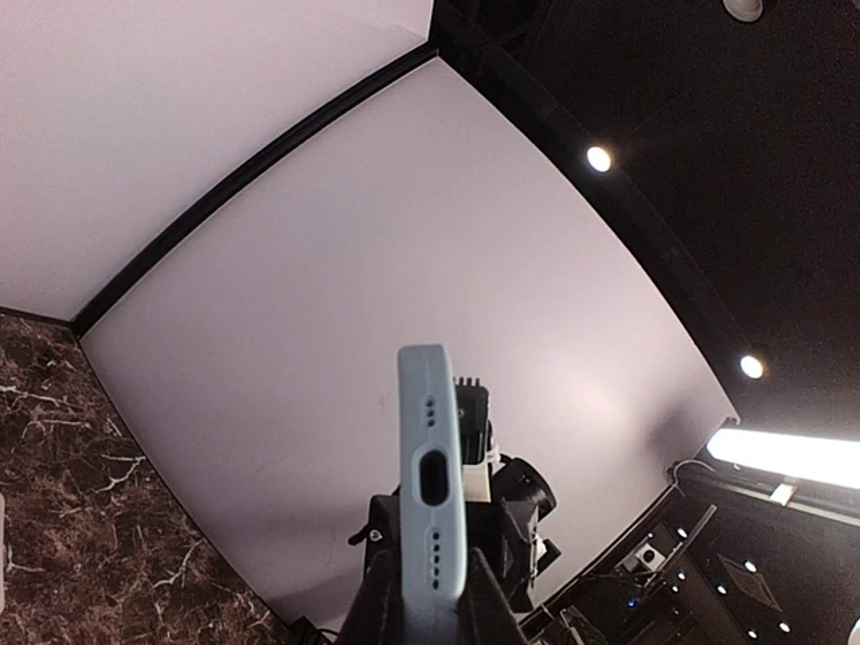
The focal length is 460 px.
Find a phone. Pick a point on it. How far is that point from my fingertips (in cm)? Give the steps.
Where the fingertips would meet: pixel (430, 568), depth ≈ 9.2 cm
Phone: pixel (432, 464), depth ≈ 9.2 cm
Forward = object depth - fingertip depth = 9.2 - 9.2 = 0.0 cm
Right of the fingertips ≈ 0.0 cm
Down from the fingertips ≈ -2.5 cm
Straight-line distance = √(forward² + right² + down²) = √(0.0² + 0.0² + (-2.5)²) = 2.5 cm
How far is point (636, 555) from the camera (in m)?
0.737
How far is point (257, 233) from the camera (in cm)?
82.5
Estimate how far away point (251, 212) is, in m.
0.830
